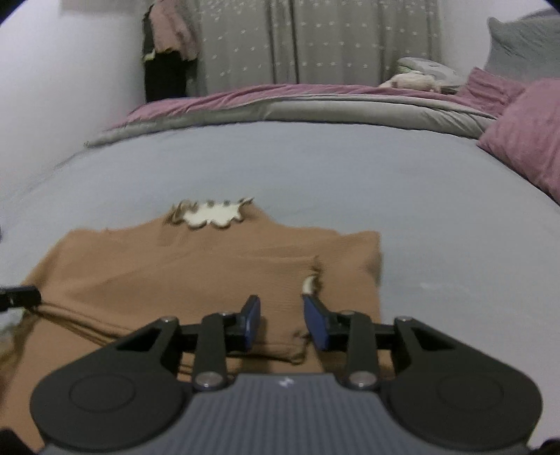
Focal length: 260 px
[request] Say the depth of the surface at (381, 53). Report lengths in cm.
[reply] Close to 159.9cm.
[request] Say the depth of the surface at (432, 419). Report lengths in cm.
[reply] Close to 3.7cm.
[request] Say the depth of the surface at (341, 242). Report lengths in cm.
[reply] Close to 21.3cm.
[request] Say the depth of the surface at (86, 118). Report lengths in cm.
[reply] Close to 139.1cm.
